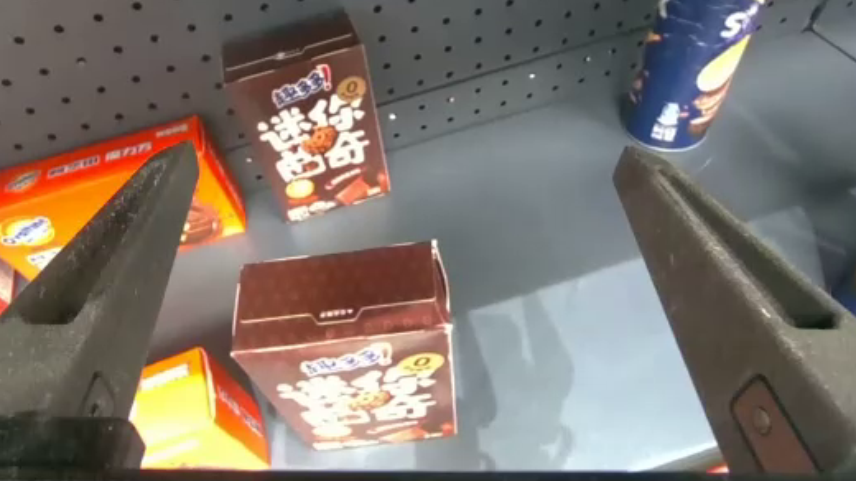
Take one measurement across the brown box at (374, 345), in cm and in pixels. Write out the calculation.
True size ~ 8.5 cm
Edge pixels: (238, 361), (449, 337)
Size in pixels = sqrt((449 - 238)**2 + (361 - 337)**2) = 212 px
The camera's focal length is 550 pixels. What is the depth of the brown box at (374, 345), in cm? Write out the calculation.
Depth = focal length * true size / size in pixels = 550 * 8.5 / 212 = 22.1 cm
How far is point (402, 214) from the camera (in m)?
0.44
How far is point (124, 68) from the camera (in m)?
0.36
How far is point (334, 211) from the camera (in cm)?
45.4
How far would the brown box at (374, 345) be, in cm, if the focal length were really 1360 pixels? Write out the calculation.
Depth = focal length * true size / size in pixels = 1360 * 8.5 / 212 = 54.5 cm
